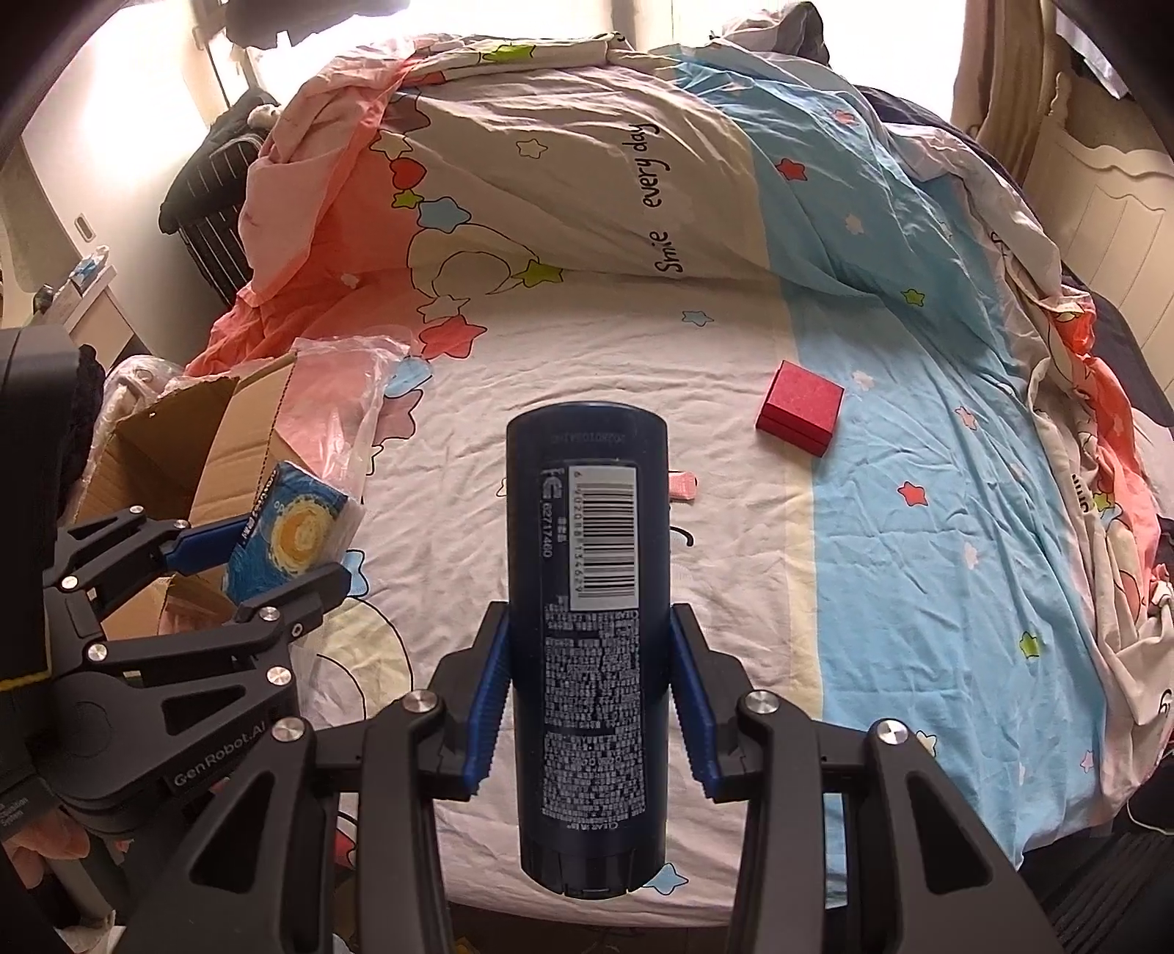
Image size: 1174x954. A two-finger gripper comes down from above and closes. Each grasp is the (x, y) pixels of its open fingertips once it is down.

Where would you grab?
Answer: [[758, 393], [839, 431]]

